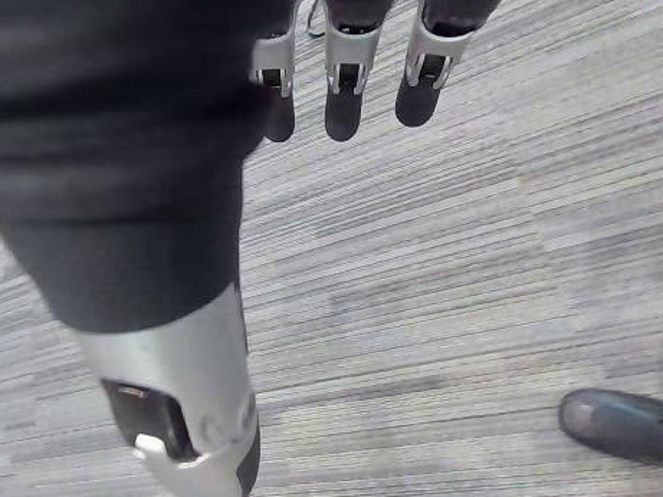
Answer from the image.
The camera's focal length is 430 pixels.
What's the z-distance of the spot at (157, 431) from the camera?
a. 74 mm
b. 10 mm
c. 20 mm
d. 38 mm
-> a. 74 mm
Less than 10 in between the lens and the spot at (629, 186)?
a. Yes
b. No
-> b. No
